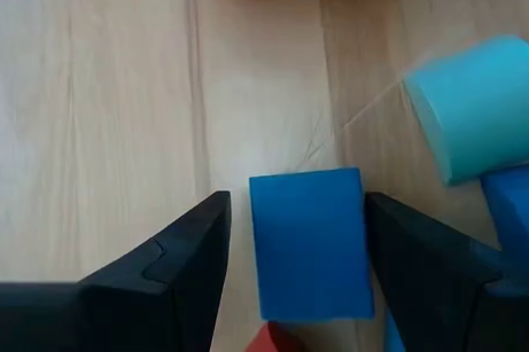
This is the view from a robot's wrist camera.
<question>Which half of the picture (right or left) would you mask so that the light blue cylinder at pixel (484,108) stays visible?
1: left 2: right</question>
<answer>1</answer>
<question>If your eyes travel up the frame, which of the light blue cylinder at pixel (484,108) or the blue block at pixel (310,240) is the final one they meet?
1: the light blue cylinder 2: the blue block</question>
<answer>1</answer>
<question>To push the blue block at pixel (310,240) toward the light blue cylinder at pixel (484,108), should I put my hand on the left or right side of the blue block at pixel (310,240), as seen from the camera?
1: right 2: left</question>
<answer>2</answer>
